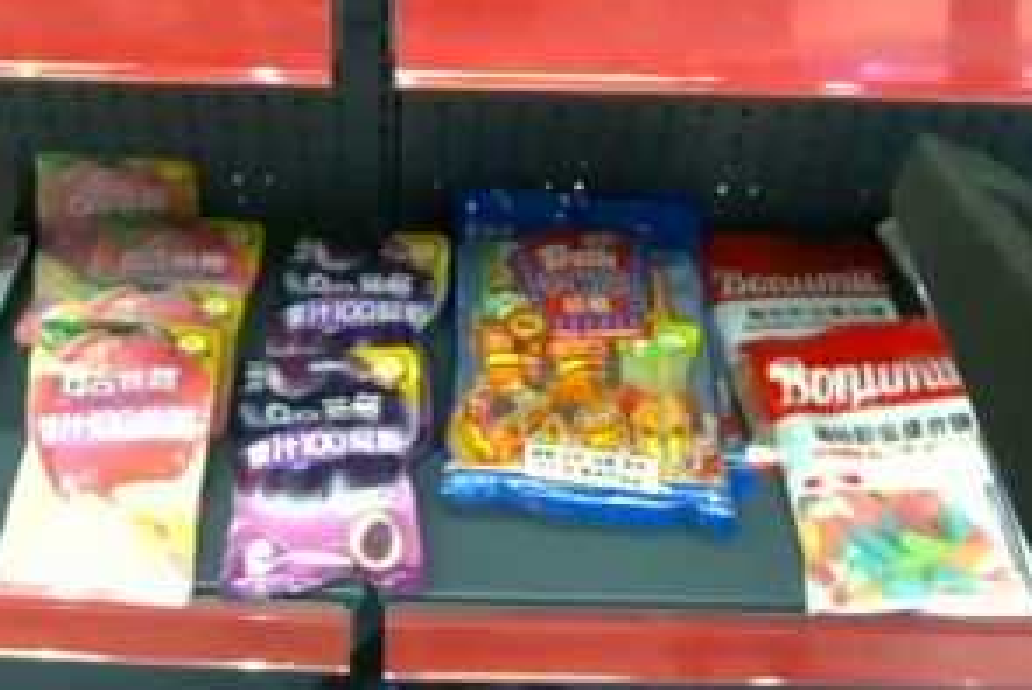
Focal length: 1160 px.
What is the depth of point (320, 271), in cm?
74.4
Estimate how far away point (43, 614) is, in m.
0.607
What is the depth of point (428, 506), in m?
0.637
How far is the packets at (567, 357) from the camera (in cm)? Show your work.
Physical size: about 15.1 cm
Opposite edges: (455, 351), (714, 365)
Size in pixels = sqrt((714 - 455)^2 + (365 - 351)^2) = 259 px
Distance = focal length * physical size / size in pixels = 1160 * 15.1 / 259 = 67.6 cm
